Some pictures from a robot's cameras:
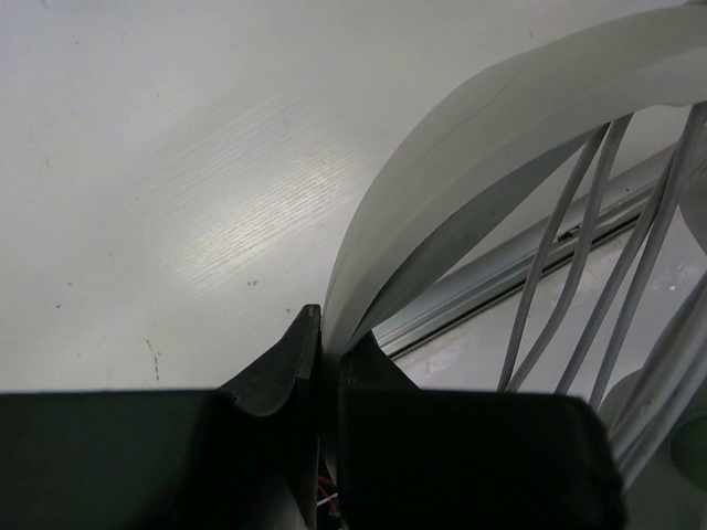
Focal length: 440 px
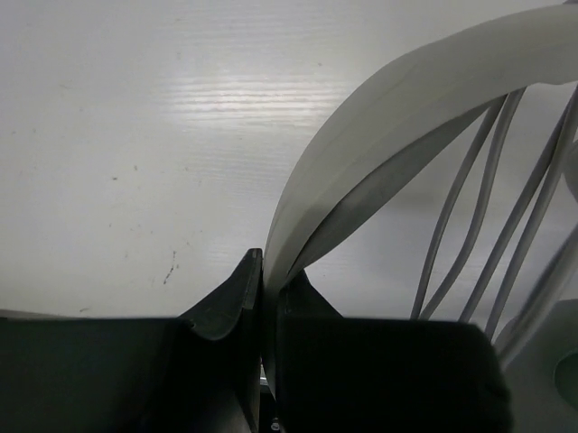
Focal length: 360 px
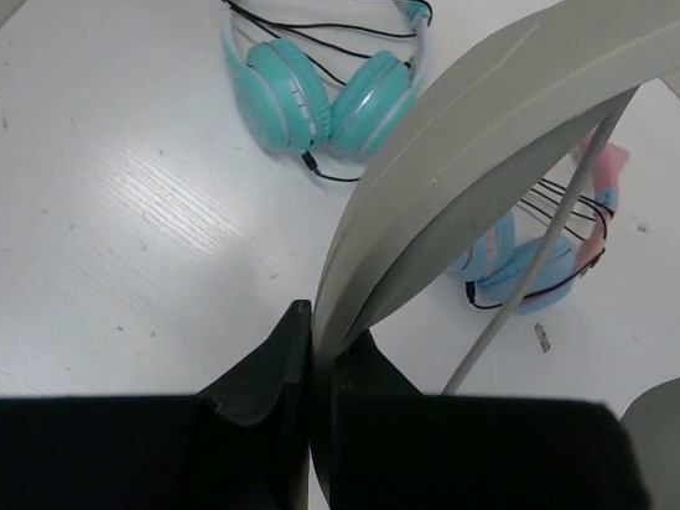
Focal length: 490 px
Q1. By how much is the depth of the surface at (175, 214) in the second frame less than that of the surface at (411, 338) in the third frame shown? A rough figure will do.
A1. 0.12 metres

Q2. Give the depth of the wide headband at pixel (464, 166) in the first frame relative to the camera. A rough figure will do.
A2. 0.08 metres

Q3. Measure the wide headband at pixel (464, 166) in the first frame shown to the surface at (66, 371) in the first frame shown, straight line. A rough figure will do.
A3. 0.46 metres

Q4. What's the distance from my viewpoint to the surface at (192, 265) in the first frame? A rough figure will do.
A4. 0.39 metres

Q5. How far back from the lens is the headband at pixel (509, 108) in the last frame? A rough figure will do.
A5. 0.07 metres

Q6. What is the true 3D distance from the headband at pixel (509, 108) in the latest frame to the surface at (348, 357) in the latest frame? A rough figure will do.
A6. 0.05 metres

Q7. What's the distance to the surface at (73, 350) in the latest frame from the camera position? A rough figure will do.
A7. 0.39 metres

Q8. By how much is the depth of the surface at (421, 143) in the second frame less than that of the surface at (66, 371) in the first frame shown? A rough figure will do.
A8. 0.33 metres

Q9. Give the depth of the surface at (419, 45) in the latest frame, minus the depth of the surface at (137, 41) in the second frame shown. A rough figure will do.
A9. 0.14 metres

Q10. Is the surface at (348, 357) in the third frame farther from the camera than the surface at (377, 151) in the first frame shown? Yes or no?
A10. No

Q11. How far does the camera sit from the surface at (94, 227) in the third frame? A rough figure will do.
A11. 0.40 metres

